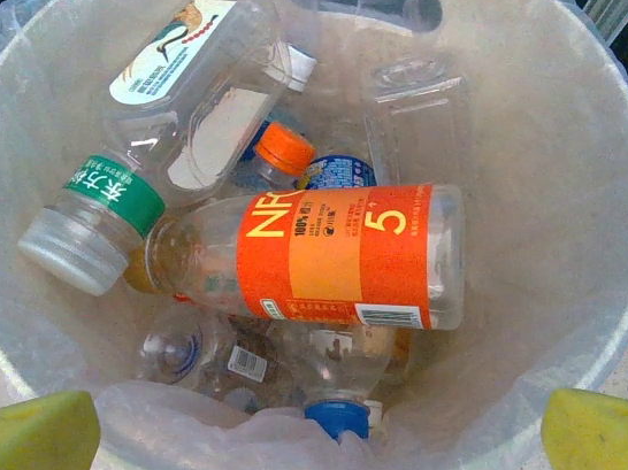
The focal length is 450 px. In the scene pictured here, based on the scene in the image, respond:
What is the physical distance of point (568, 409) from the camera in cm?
8.4

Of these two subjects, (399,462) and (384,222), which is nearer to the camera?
(399,462)

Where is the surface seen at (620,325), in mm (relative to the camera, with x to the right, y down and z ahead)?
(94, 28, 137)

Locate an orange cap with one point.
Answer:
(284, 149)

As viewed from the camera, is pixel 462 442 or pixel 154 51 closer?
pixel 462 442

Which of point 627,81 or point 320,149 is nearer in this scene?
point 627,81

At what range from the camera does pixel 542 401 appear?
12.9 centimetres

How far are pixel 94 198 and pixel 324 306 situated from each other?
10.2 centimetres

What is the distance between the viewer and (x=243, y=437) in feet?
0.445

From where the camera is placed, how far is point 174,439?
128 mm

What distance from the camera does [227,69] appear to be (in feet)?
0.715

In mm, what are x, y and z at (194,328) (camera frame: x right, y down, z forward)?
(-55, 43, 206)

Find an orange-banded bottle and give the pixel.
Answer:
(334,253)

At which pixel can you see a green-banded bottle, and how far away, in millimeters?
(98, 201), 180 millimeters

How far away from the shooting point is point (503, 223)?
0.882 ft

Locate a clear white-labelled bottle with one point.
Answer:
(196, 69)

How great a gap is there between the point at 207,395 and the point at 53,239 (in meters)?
0.090

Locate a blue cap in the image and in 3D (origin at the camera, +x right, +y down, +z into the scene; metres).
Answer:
(334,416), at (0.009, 0.083, 0.204)

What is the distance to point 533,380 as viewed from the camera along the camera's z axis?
133 mm

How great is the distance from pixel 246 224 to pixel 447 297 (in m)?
0.083

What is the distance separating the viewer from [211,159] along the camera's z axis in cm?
21.4

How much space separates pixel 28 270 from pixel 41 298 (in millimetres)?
13
